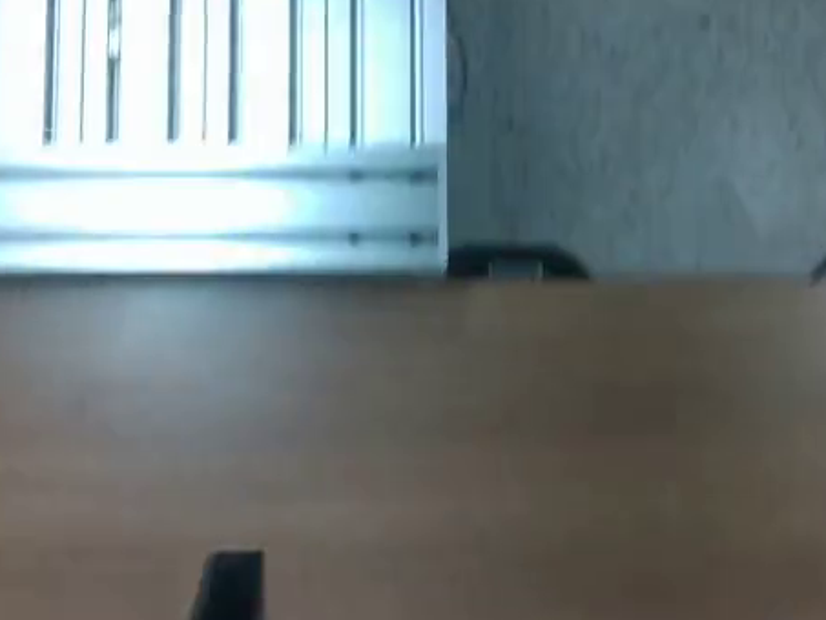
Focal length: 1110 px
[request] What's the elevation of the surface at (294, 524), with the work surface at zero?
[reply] 0.000 m
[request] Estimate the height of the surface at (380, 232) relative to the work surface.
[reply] 0.059 m
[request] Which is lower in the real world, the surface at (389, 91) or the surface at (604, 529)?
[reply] the surface at (604, 529)
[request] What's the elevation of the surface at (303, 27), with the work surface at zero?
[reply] 0.058 m
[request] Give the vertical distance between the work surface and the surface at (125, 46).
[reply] 0.058 m
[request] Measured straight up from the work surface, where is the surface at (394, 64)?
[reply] 0.061 m
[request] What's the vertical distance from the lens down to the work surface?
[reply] 0.597 m
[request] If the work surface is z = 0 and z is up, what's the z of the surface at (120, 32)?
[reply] 0.057 m
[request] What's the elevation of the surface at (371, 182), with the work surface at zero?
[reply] 0.063 m
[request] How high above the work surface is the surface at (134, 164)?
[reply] 0.066 m
